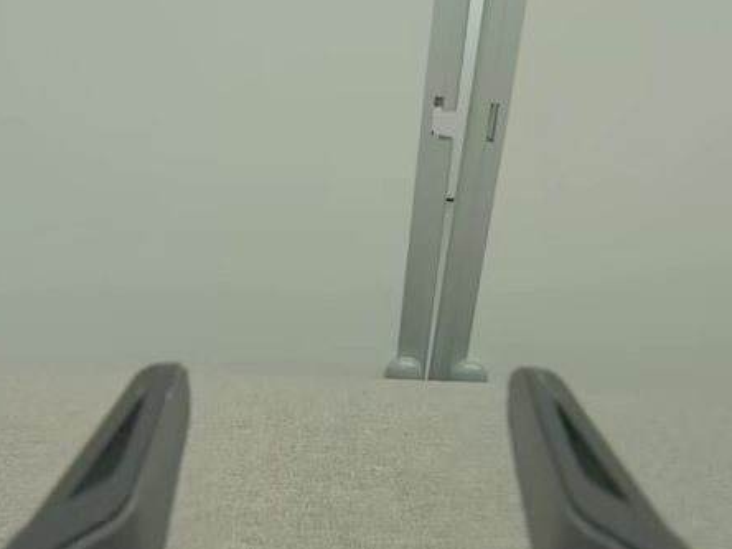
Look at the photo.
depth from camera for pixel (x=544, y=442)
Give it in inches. 3.6in
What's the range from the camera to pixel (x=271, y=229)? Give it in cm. 78.3cm
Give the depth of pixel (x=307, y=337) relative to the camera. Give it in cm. 82.2cm
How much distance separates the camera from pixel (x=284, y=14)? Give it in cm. 72.2cm
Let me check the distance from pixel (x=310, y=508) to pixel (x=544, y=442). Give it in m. 0.282m
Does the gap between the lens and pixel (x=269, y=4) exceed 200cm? no
